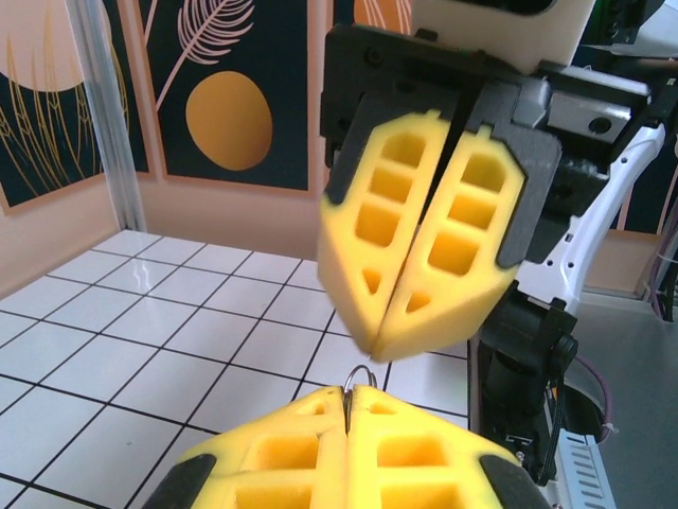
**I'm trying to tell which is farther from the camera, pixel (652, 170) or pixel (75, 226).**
pixel (75, 226)

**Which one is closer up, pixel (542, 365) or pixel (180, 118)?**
pixel (542, 365)

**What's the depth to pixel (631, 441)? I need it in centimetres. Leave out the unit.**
45.0

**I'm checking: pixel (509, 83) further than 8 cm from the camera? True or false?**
true

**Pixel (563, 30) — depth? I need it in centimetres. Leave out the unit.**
11.3

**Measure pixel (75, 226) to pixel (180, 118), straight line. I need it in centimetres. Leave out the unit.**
29.2

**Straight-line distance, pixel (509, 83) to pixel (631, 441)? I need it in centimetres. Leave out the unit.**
49.5

